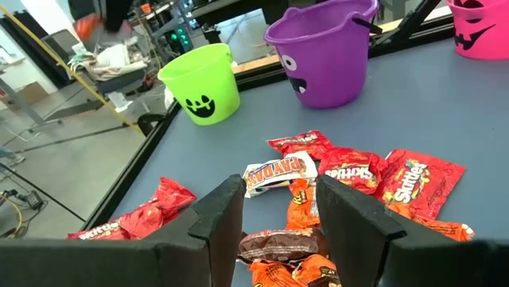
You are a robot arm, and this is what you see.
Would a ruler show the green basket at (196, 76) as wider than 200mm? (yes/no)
no
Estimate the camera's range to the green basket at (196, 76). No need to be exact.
44cm
